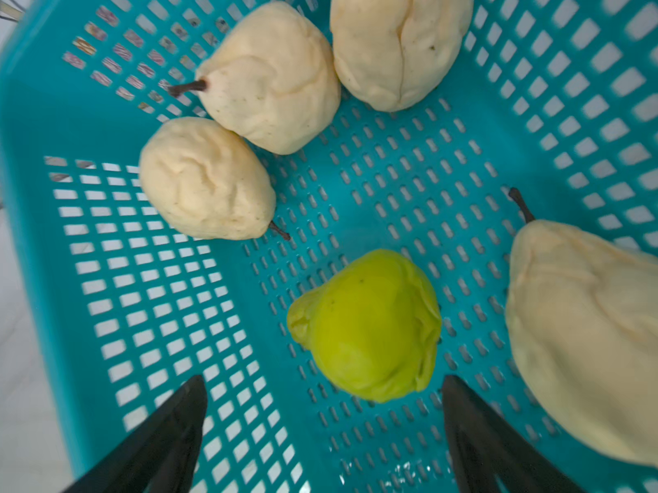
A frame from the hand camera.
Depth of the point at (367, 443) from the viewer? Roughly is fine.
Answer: 0.17m from the camera.
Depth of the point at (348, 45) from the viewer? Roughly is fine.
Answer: 0.12m from the camera.
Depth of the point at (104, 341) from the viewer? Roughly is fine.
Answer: 0.13m from the camera.
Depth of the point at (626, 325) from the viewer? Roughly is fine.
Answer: 0.09m from the camera.
